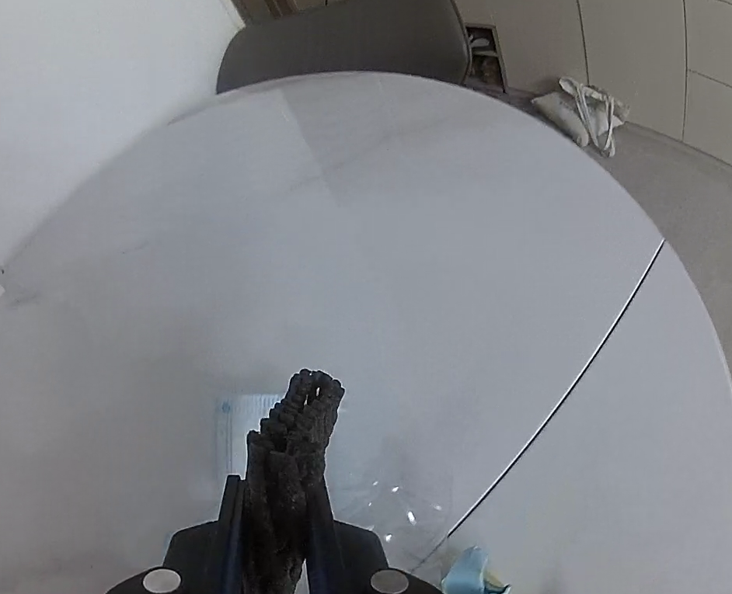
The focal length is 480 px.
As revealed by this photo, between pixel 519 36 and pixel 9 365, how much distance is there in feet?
6.388

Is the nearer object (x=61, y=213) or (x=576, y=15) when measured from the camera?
(x=61, y=213)

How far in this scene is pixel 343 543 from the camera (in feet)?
0.265

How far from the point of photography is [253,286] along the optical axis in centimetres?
40.5

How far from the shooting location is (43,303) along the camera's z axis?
1.683 ft

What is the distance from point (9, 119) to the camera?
55.9 cm

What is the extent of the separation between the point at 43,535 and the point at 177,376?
0.183m

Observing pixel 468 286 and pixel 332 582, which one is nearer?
pixel 332 582

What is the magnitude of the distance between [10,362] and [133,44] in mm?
565

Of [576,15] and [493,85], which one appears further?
[493,85]

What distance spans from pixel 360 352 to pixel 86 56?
68.6 centimetres

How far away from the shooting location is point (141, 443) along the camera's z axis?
12.85 inches

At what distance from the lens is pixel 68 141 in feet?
2.135

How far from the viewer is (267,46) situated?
75.9 centimetres

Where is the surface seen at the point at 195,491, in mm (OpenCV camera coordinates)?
(-113, 131, 289)

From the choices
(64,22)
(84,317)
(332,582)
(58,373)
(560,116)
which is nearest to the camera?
(332,582)

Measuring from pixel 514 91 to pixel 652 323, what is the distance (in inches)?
74.87

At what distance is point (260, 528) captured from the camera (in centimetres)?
9.6

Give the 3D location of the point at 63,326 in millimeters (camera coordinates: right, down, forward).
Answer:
(-340, 24, 463)

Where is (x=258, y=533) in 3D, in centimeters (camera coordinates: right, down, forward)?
(-2.3, 5.2, 9.5)

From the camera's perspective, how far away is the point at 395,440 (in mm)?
280

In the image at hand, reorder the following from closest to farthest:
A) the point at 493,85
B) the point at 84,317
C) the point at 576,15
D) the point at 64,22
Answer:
the point at 84,317
the point at 64,22
the point at 576,15
the point at 493,85

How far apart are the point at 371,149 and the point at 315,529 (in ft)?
1.500
